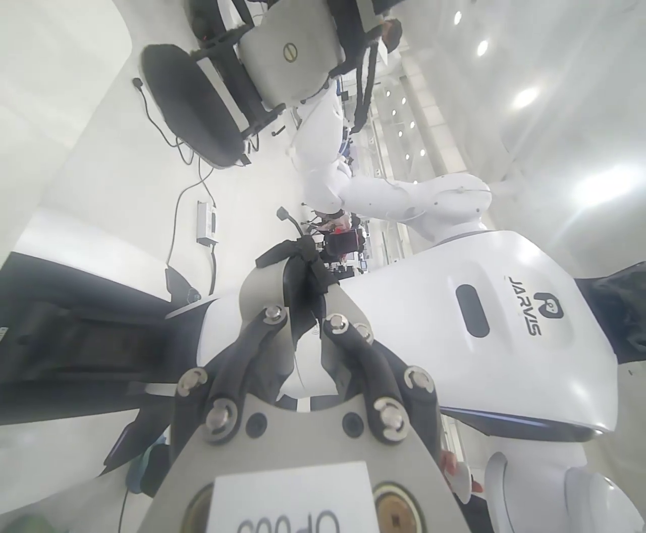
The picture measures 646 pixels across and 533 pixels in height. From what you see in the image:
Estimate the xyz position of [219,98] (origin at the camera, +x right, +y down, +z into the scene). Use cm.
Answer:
(-5.3, -9.7, 13.1)

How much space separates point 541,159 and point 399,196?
493.7cm

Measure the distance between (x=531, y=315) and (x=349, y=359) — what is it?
0.31 m

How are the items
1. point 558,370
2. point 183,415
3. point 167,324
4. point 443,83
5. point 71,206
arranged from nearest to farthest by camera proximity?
point 183,415 < point 558,370 < point 167,324 < point 71,206 < point 443,83

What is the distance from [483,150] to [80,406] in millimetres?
6253

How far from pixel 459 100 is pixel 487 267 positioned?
253.43 inches

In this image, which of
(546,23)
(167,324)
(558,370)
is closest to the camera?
(558,370)

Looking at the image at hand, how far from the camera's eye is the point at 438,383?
0.29 metres

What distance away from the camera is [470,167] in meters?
4.88

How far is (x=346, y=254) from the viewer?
448.2cm

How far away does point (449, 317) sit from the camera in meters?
0.30

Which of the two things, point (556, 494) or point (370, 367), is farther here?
point (556, 494)

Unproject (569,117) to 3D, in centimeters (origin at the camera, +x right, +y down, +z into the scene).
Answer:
(359.5, -204.5, 312.7)

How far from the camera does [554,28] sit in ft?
10.05

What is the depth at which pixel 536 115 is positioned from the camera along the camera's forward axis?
3.51m

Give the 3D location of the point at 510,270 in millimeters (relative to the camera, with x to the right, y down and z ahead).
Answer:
(263, 7, 295)

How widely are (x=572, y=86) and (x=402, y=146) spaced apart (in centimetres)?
308.7

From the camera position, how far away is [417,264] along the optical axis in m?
0.37

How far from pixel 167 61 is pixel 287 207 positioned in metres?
3.44

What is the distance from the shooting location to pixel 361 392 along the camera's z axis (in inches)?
2.80

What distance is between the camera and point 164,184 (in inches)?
49.13

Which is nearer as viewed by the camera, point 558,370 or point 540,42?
point 558,370

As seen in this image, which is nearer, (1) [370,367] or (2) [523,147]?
(1) [370,367]
